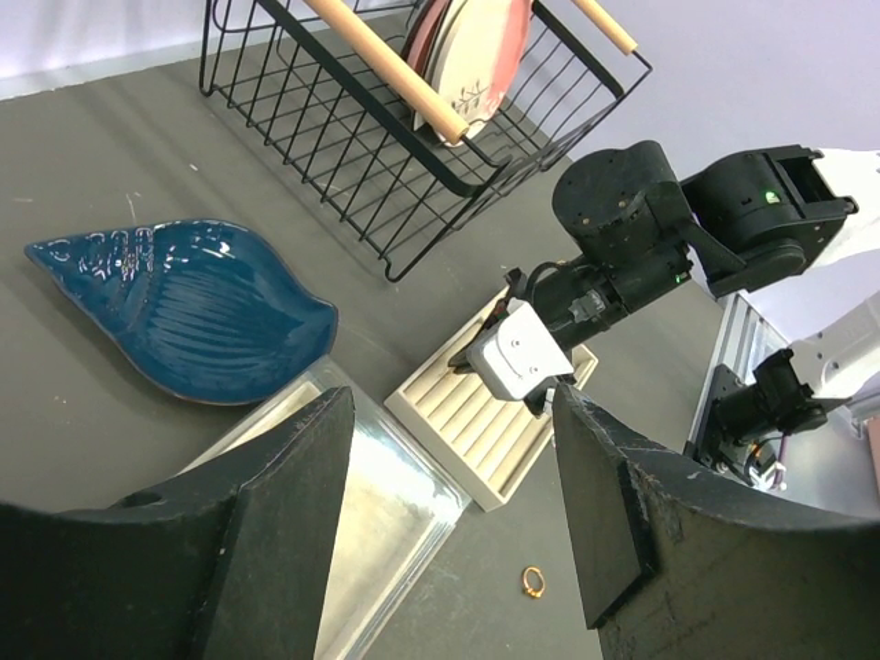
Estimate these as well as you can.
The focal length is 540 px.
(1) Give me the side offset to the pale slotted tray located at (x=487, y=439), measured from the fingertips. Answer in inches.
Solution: Something like 1.3 in to the right.
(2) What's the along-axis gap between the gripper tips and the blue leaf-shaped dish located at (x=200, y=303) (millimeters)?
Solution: 204 mm more.
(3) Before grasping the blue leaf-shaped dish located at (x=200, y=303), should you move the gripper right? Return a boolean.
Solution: false
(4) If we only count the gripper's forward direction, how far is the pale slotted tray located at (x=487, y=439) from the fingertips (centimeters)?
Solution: The pale slotted tray located at (x=487, y=439): 16.0 cm.
